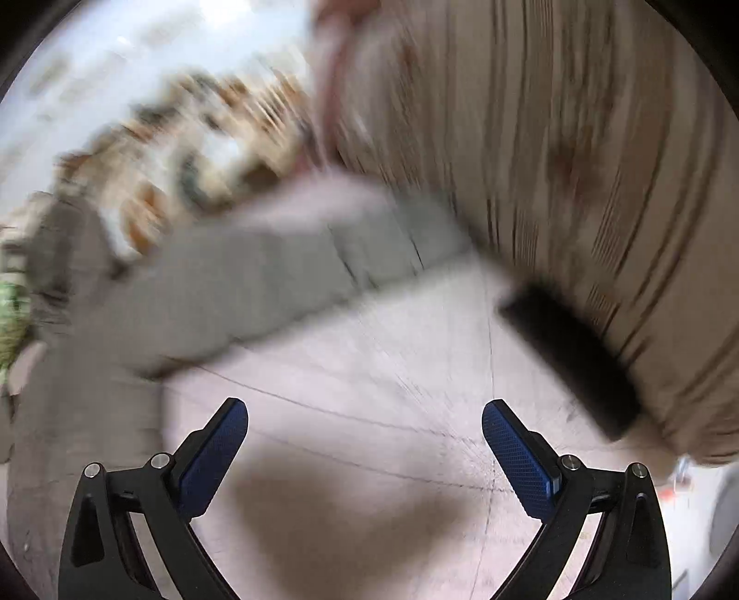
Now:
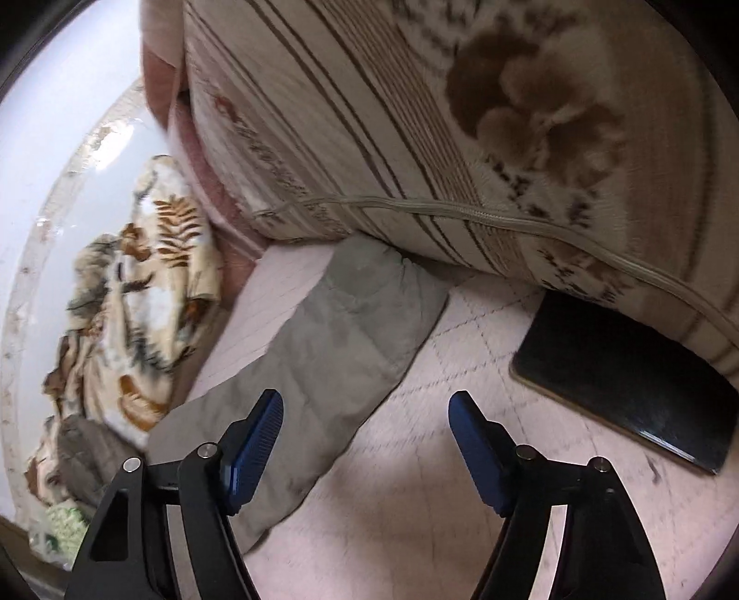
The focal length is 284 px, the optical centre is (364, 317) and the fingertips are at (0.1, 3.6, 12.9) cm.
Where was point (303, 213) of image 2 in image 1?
[394, 153]
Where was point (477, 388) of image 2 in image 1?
[468, 307]
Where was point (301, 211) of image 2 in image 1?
[395, 151]
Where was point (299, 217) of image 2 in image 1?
[388, 155]
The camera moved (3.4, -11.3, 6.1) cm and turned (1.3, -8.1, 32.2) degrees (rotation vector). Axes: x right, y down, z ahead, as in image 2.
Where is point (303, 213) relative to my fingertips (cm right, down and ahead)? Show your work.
Same point in image 1: (394, 153)
Lens distortion: too large to triangulate
Depth by eye ≈ 30.7 cm
Right of the camera ≈ -7.1 cm
Down from the camera ≈ -12.1 cm
From the fingertips = (right, down, depth) - fingertips = (-7.1, -12.1, 30.7) - (0.1, 3.6, 12.9) = (-7.2, -15.7, 17.8) cm
Would the fingertips close on that exact spot? no
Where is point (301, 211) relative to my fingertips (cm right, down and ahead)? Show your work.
Same point in image 1: (395, 151)
Lens distortion: too large to triangulate
Depth by eye ≈ 30.4 cm
Right of the camera ≈ -7.2 cm
Down from the camera ≈ -12.2 cm
From the fingertips = (right, down, depth) - fingertips = (-7.2, -12.2, 30.4) - (0.1, 3.6, 12.9) = (-7.3, -15.8, 17.5) cm
Would the fingertips close on that exact spot? no
